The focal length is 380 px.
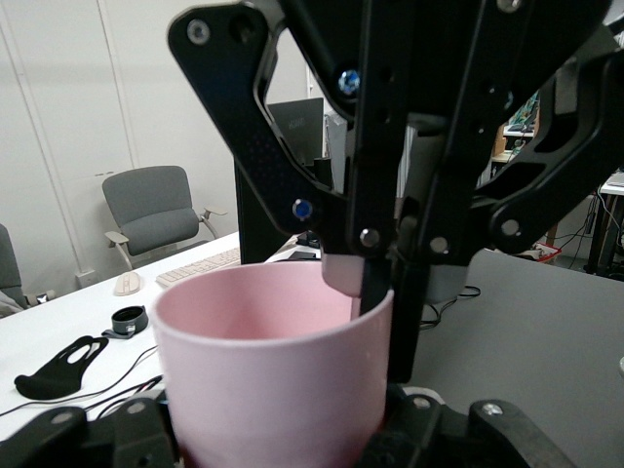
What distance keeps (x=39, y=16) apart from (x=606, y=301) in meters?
2.37

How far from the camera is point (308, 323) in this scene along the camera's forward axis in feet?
0.45

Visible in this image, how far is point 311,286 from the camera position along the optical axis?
134 millimetres

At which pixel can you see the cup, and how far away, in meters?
(273, 391), 0.080 meters

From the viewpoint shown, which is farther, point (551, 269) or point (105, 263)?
point (105, 263)

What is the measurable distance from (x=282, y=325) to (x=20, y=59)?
7.123 feet

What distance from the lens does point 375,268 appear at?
0.336 ft

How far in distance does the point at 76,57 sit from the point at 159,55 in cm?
42.8

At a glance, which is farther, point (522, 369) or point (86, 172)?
point (86, 172)

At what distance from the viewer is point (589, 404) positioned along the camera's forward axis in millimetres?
600

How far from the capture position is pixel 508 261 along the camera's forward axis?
108.2 centimetres

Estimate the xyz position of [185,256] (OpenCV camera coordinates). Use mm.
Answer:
(-422, 61, 1231)

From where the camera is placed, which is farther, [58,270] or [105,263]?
[105,263]

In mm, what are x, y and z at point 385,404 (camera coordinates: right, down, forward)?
(22, 53, 120)

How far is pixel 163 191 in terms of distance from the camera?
208.8cm

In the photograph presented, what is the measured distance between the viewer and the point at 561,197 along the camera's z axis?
4.36 inches

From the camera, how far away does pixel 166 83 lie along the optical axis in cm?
216.2

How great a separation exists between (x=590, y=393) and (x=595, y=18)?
2.391 feet
